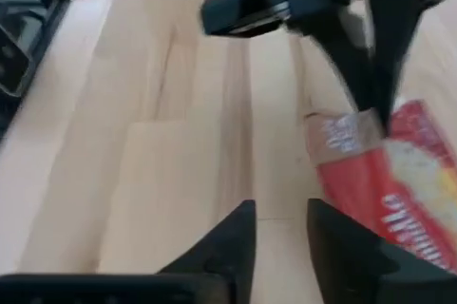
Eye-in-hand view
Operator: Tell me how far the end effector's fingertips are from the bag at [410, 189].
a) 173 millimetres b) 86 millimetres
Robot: b)
